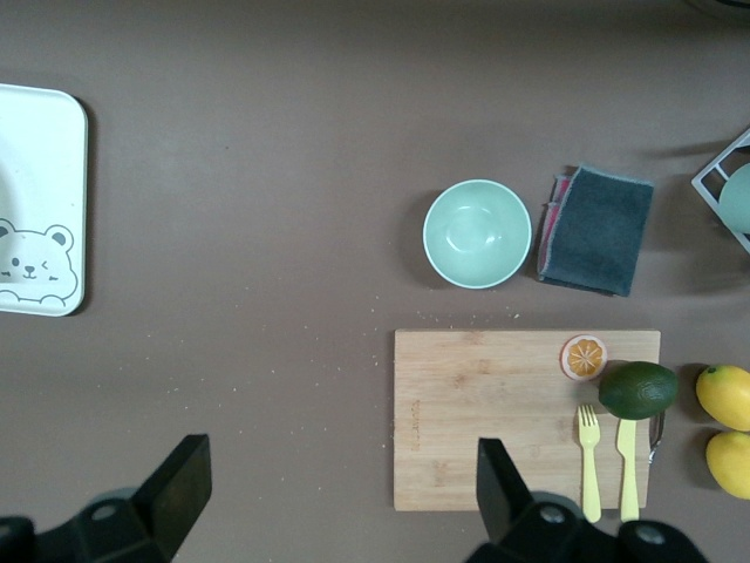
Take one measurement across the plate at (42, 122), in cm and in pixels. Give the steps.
True size ≈ 26.7 cm
Edge pixels: (43, 89), (43, 314)
Size in pixels = 314 - 89 = 225 px
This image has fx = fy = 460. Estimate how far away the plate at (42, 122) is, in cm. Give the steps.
Distance from the camera = focal length · true size / size in pixels = 460 · 26.7 / 225 = 54.6 cm
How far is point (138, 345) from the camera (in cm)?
56.7
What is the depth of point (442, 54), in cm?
52.4
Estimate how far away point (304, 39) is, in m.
0.522
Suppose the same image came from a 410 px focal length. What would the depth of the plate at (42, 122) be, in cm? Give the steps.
Distance from the camera = focal length · true size / size in pixels = 410 · 26.7 / 225 = 48.7 cm
